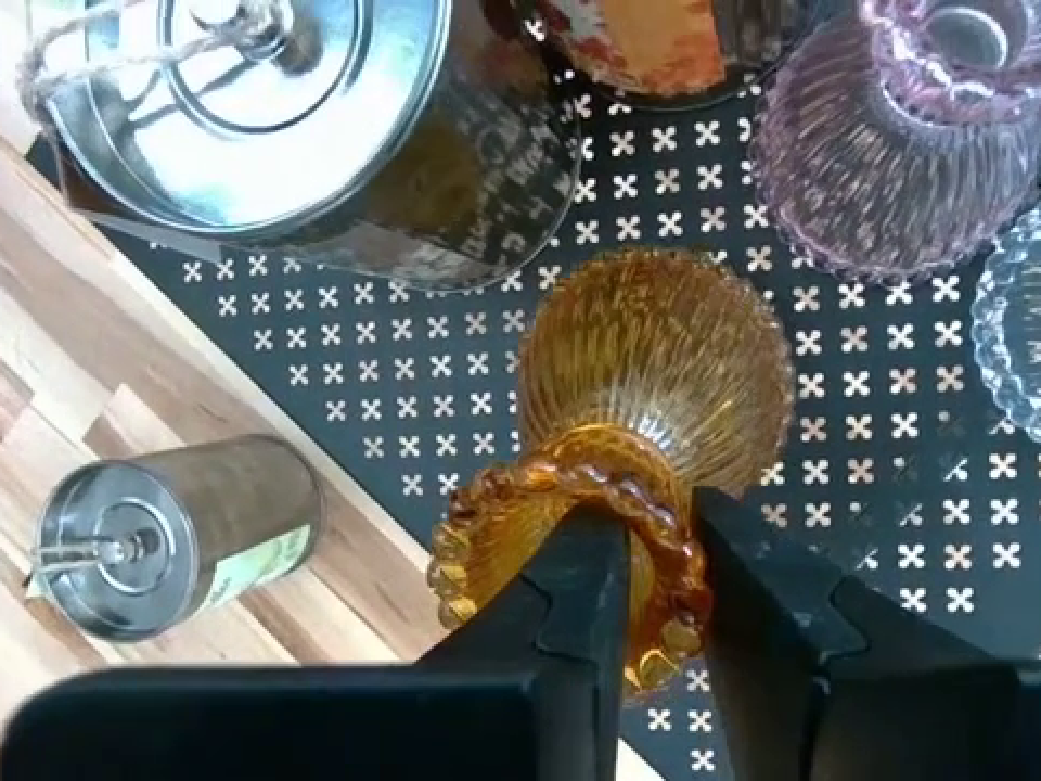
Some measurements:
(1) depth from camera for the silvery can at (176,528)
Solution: 28 cm
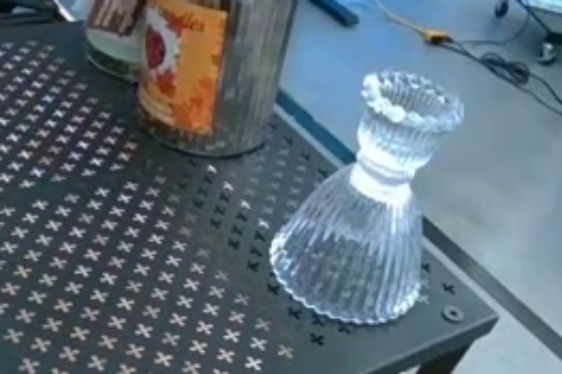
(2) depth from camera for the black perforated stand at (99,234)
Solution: 31 cm
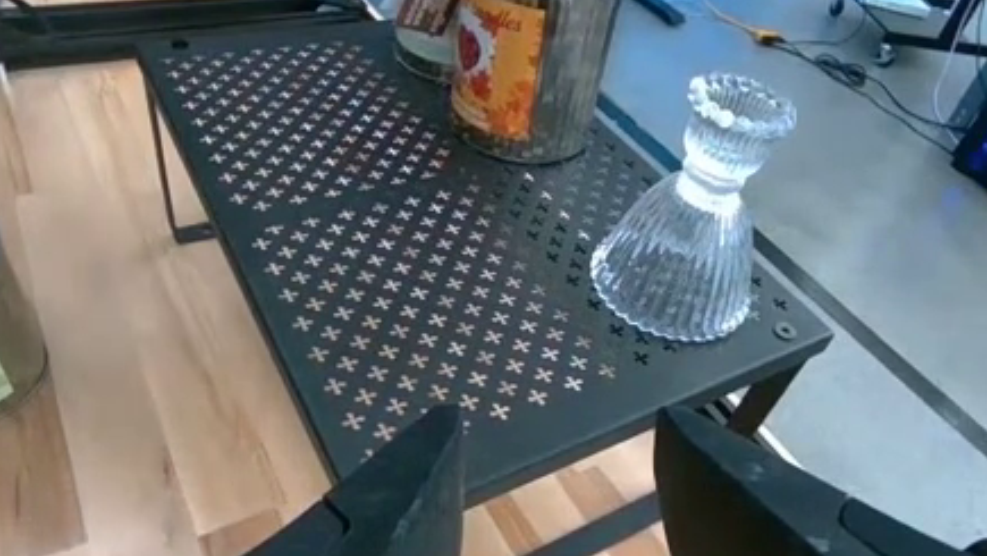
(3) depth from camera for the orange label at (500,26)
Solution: 32 cm
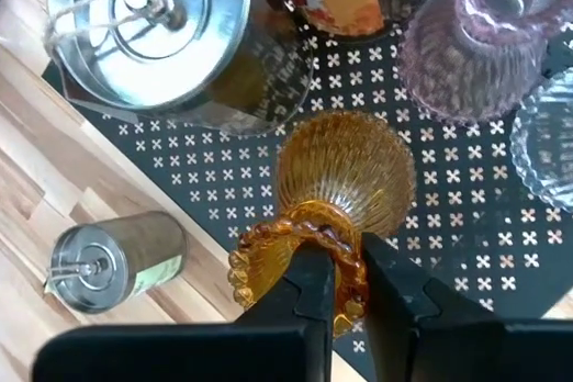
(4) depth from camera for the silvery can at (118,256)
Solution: 28 cm
